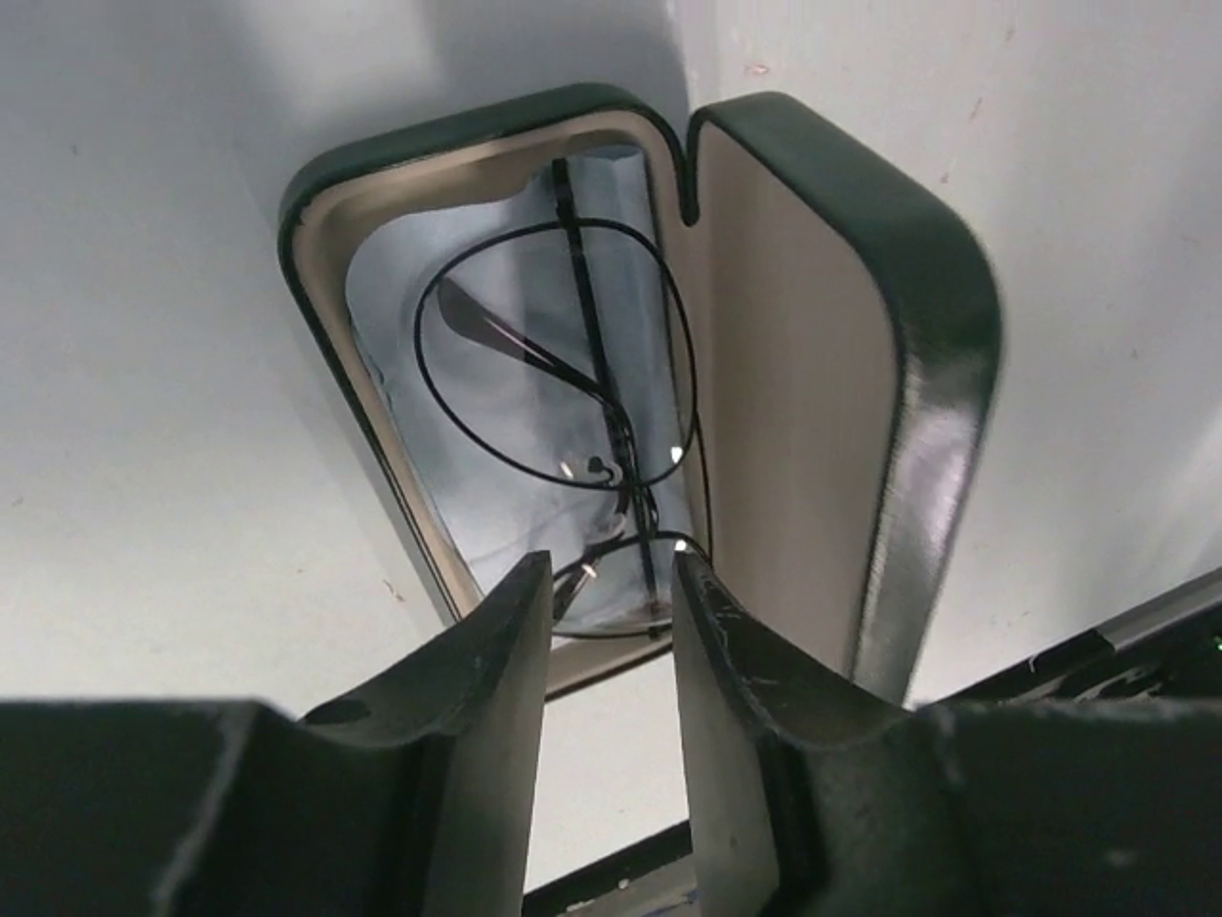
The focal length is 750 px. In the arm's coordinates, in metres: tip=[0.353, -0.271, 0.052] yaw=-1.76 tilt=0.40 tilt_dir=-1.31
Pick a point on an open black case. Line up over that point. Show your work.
Open black case: pixel (812, 363)
Going straight down, the gripper lands at: (557, 453)
Gap right in the image ≈ 0.022 m
Gap up in the image ≈ 0.054 m
Image right, in the arm's axes = (cos(yaw), sin(yaw)) = (cos(-1.76), sin(-1.76)) = (-0.188, -0.982)
Image up, in the arm's axes = (-sin(yaw), cos(yaw)) = (0.982, -0.188)
Move = gap right · image right + gap up · image up = 0.022 · (-0.188, -0.982) + 0.054 · (0.982, -0.188) = (0.049, -0.032) m
New position = tip + move = (0.353, -0.271) + (0.049, -0.032) = (0.402, -0.303) m
Length of the move = √(0.049² + (-0.032)²) = 0.059 m
Lined up to begin with (within 0.02 m)? 0.059 ≥ 0.02, so no
